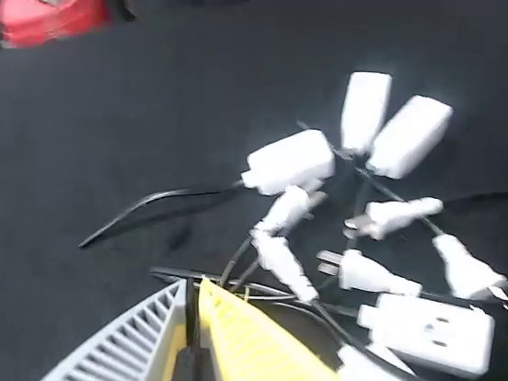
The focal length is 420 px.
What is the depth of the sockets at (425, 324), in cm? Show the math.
Physical size ≈ 3.0 cm
Edge pixels: (419, 364), (430, 301)
Size in the image = √((430 − 419)² + (364 − 301)²) = 64 px
Depth = focal length × physical size ÷ size in the image = 420 × 3.0 ÷ 64 = 19.7 cm
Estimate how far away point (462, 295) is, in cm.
21.2
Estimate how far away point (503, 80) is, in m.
0.260
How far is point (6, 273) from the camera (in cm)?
28.4
